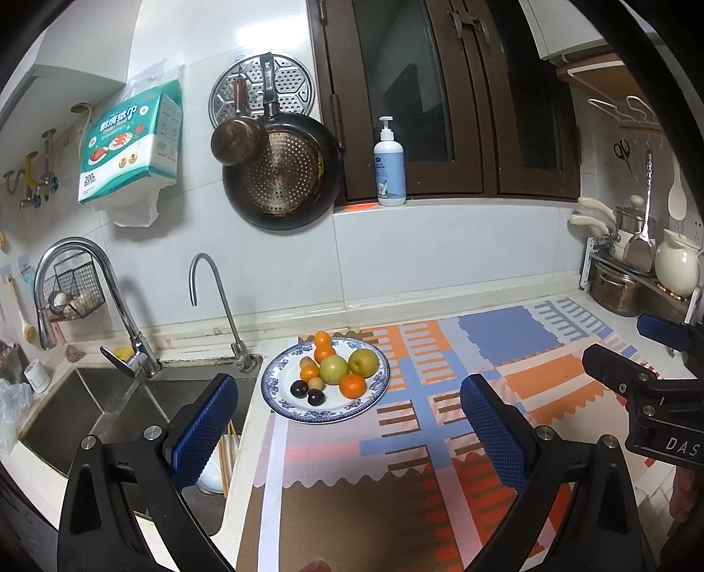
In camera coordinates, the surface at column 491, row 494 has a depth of 215mm.
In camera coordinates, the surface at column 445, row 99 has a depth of 467mm.
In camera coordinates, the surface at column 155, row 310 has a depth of 552mm.
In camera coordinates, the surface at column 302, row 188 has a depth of 436mm.
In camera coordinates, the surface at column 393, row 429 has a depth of 334mm.
